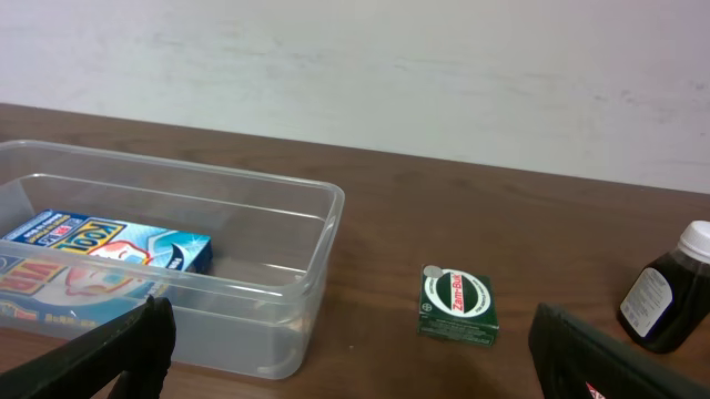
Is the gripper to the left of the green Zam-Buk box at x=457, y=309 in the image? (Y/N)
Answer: Y
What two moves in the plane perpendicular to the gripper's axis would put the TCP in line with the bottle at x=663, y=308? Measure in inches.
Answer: right 9.7 in and down 5.0 in
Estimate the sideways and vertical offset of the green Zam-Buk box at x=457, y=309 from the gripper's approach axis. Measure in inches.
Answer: right 3.3 in and down 5.2 in
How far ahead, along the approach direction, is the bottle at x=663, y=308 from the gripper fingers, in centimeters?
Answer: 15.1 cm
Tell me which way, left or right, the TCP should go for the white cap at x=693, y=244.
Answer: right
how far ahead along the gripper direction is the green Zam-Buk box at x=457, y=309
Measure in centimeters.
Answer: 15.6 cm
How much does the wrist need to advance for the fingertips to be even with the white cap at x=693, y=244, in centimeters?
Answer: 15.8 cm
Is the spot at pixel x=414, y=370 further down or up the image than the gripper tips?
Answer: down
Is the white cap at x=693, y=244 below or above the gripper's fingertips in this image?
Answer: above
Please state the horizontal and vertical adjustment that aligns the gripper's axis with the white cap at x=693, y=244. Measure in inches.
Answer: right 10.0 in and down 2.8 in
